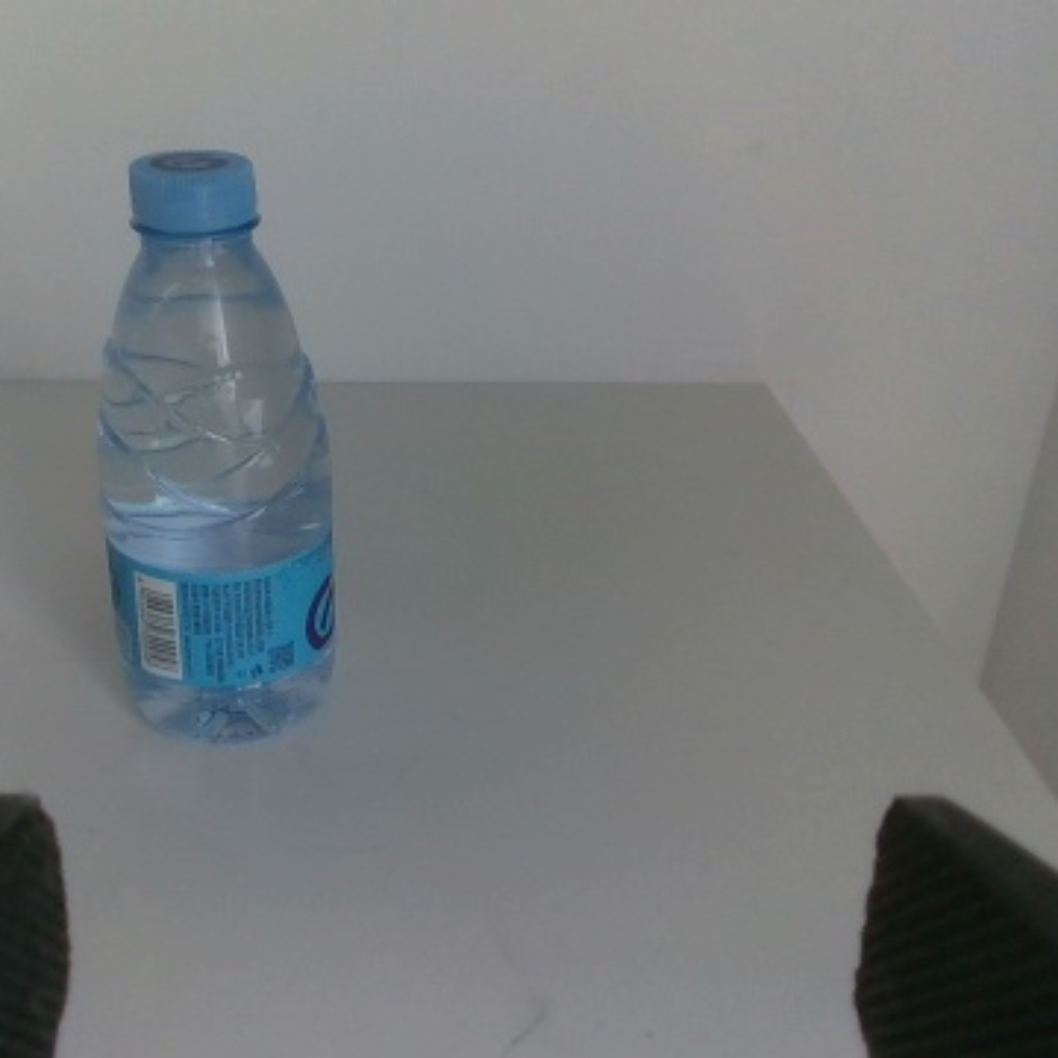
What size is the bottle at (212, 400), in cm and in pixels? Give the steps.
True size ~ 16.7 cm
Edge pixels: (206, 150), (222, 741)
Size in pixels = sqrt((222 - 206)**2 + (741 - 150)**2) = 591 px
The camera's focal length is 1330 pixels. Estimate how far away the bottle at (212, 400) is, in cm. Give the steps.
Depth = focal length * true size / size in pixels = 1330 * 16.7 / 591 = 37.6 cm
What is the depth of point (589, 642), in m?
0.467
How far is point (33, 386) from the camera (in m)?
0.647
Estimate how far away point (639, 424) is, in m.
0.632
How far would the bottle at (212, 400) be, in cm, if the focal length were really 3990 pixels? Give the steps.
Depth = focal length * true size / size in pixels = 3990 * 16.7 / 591 = 112.7 cm
